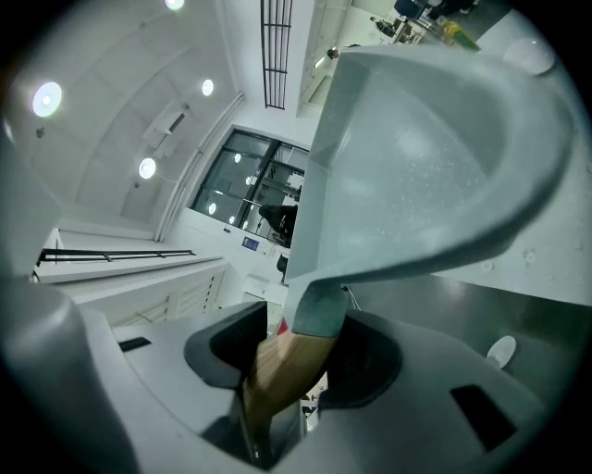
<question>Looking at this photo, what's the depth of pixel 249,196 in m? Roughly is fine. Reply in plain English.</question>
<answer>By my estimate, pixel 249,196 is 4.1 metres from the camera.</answer>
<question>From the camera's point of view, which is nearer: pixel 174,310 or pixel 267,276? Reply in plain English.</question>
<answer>Pixel 174,310 and pixel 267,276 differ in depth, and the closer of them is pixel 174,310.</answer>
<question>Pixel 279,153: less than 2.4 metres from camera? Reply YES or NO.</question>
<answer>NO</answer>
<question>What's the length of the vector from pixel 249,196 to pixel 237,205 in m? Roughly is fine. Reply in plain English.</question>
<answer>The distance of pixel 249,196 from pixel 237,205 is about 0.5 metres.</answer>
